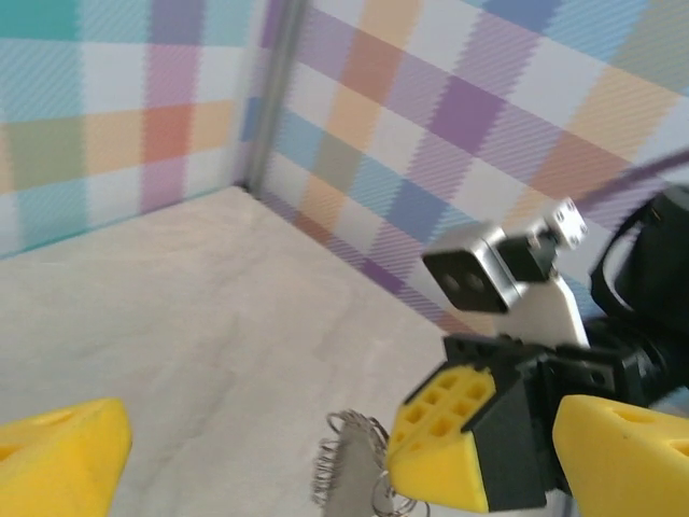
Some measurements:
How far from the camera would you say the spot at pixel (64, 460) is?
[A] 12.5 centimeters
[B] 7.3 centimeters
B
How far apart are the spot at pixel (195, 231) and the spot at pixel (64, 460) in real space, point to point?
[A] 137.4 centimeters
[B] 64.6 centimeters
B
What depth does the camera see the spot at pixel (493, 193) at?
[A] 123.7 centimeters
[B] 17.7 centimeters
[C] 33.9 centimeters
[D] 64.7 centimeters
D
